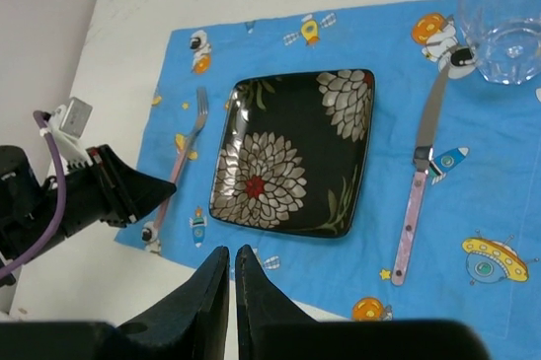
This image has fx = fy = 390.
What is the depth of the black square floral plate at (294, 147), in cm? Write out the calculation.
Physical span: about 19.0 cm
Edge pixels: (279, 231), (305, 73)
Apparent span = sqrt((305 - 279)^2 + (231 - 73)^2) = 160 px
Distance from the camera = focal length * physical span / apparent span = 390 * 19.0 / 160 = 46.3 cm
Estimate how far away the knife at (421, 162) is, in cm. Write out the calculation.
Physical span: about 22.1 cm
Edge pixels: (398, 285), (438, 74)
Apparent span = sqrt((438 - 398)^2 + (285 - 74)^2) = 215 px
Distance from the camera = focal length * physical span / apparent span = 390 * 22.1 / 215 = 40.1 cm
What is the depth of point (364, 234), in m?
0.411
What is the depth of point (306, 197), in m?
0.447
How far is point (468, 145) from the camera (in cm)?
37.4
